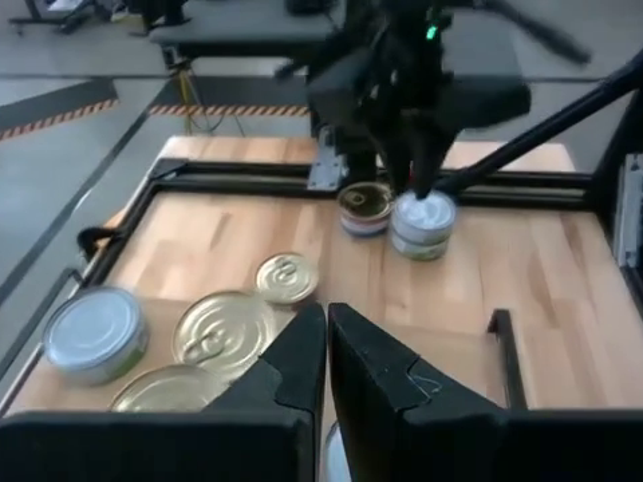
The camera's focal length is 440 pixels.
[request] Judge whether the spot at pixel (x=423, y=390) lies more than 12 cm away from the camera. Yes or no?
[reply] No.
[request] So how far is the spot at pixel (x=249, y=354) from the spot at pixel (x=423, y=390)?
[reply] 28.1 cm.
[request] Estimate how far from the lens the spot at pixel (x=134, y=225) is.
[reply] 70.8 cm.
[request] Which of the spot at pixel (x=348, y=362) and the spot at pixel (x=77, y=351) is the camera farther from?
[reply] The spot at pixel (x=77, y=351).
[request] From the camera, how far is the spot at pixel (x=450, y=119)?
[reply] 33.1 cm.
